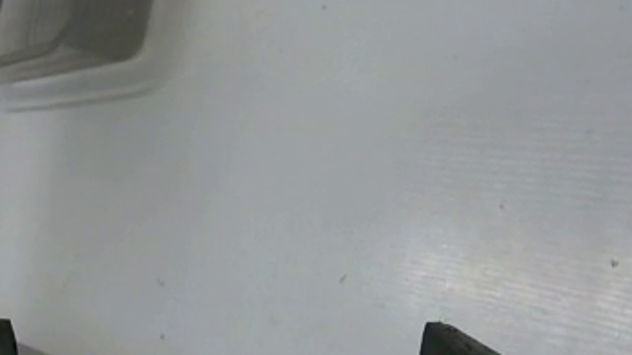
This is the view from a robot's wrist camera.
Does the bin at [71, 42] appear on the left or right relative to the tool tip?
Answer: left
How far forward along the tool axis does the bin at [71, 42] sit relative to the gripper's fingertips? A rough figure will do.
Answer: about 0.38 m
